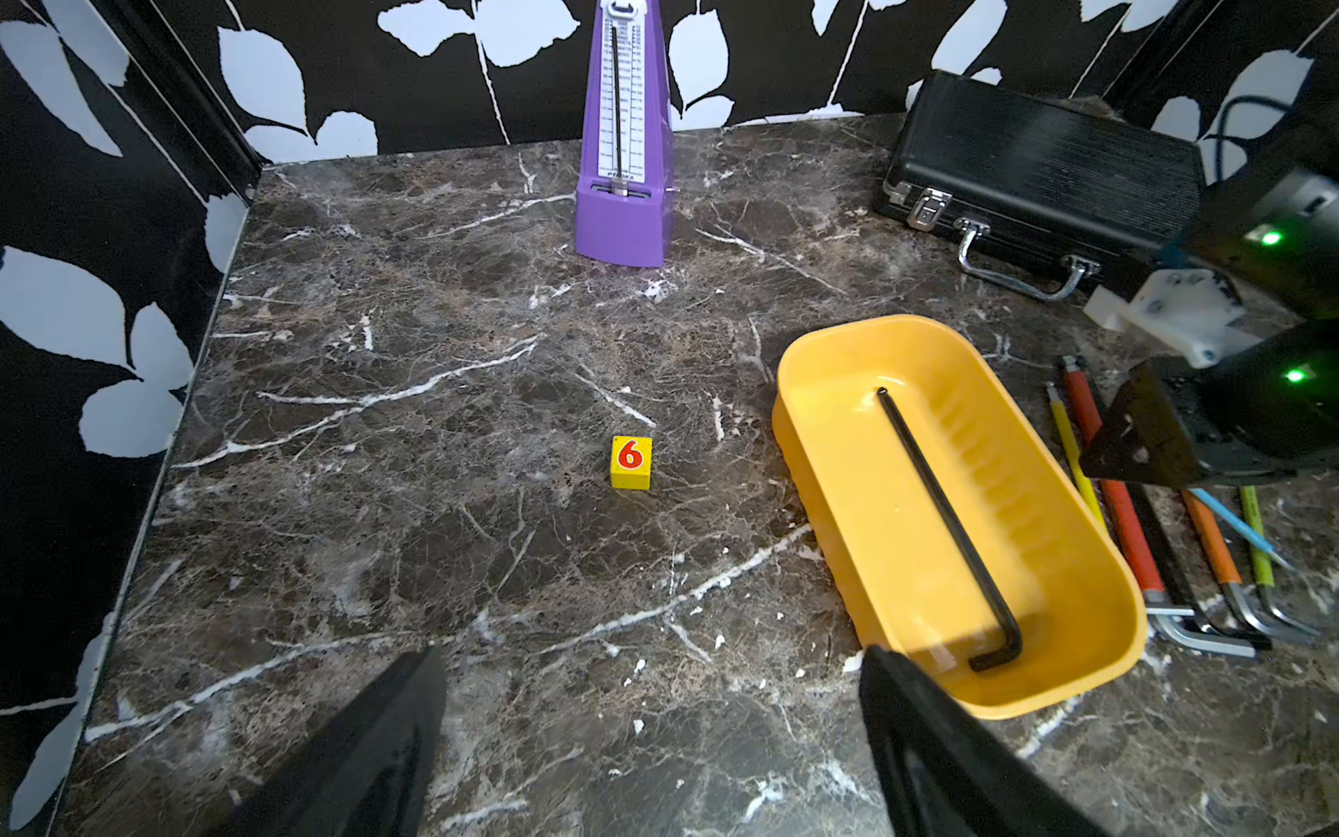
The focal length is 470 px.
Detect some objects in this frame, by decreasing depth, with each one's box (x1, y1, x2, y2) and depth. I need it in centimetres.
- black briefcase: [875, 72, 1203, 299], 44.2 cm
- purple metronome: [575, 0, 672, 267], 43.3 cm
- yellow number cube: [610, 436, 652, 490], 33.9 cm
- yellow plastic tray: [773, 316, 1147, 719], 32.4 cm

